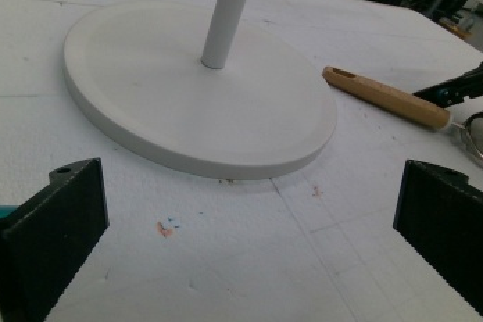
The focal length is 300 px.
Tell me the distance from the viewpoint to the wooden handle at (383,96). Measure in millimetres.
The wooden handle at (383,96) sits about 285 millimetres away.
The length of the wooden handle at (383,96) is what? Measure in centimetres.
Best guess, 13 centimetres.
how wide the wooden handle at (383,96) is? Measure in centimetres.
Around 2 centimetres, I'd say.
